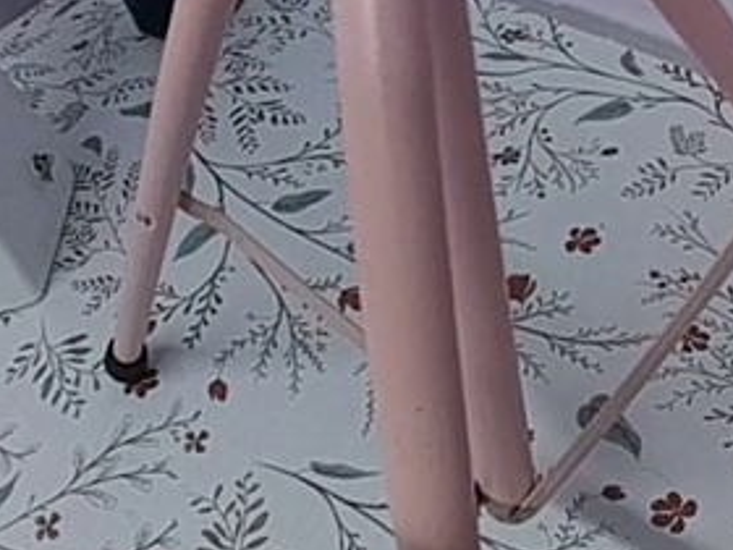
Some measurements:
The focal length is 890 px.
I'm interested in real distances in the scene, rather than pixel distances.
What is the Euclidean distance between the spot at pixel (666, 163) and the spot at pixel (307, 53)?
About 24.0 centimetres.
Depth reading at the spot at pixel (6, 161)?
43.8 centimetres, roughly.
Camera distance of the spot at pixel (268, 472)?
35.7 centimetres from the camera.
How far into the scene is the spot at pixel (666, 163), counting from the camera?
42.5 centimetres.
The spot at pixel (56, 491) or the spot at pixel (517, 163), farther from camera?
the spot at pixel (517, 163)
Say which is nearer to the lens: the spot at pixel (307, 53) or the spot at pixel (692, 530).
The spot at pixel (692, 530) is the nearer one.
